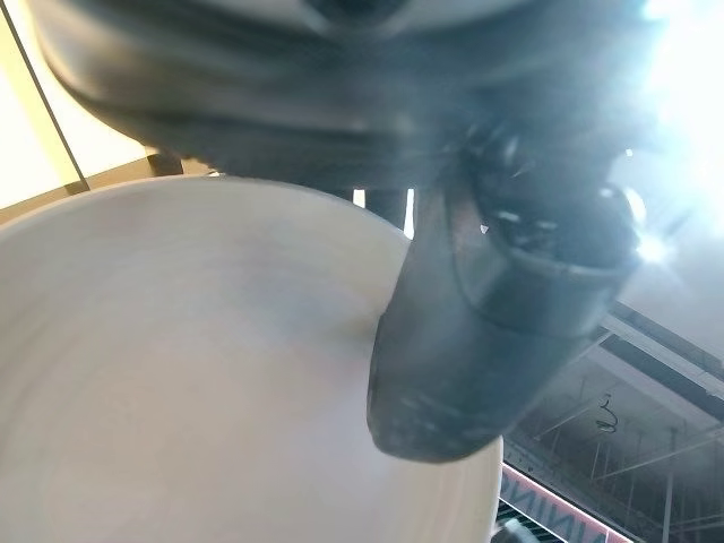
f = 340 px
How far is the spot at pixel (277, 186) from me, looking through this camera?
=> 8.2 cm.
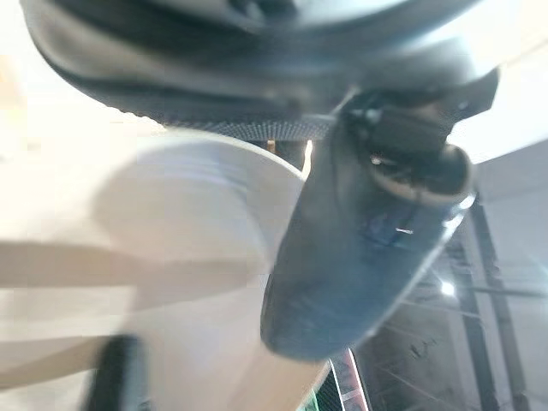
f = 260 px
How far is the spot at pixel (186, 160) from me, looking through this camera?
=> 6.1 cm.
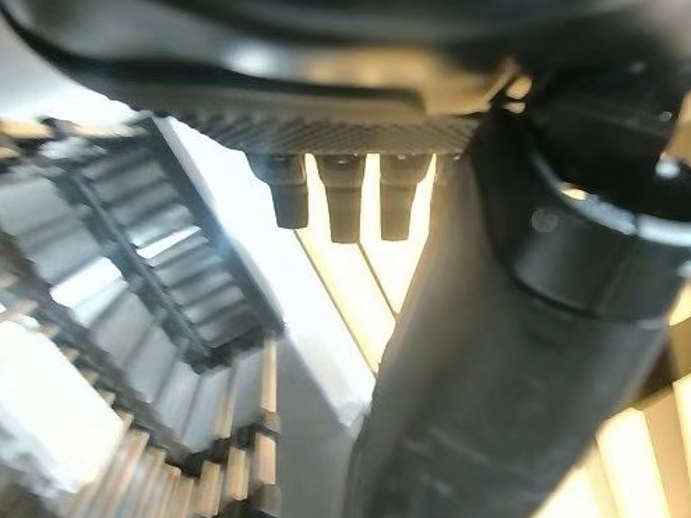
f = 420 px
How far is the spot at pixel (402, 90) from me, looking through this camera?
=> 5.5 cm.
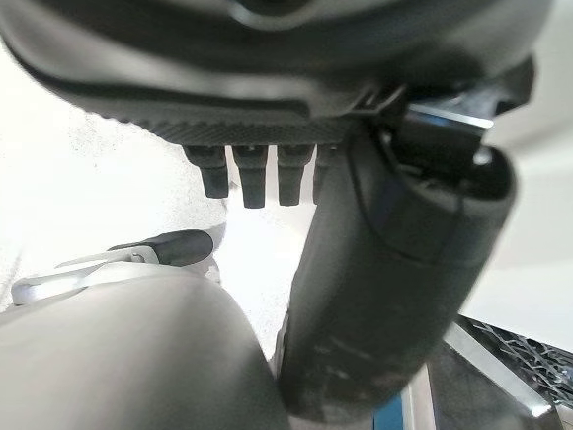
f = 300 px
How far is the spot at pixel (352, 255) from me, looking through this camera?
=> 5.2 cm.
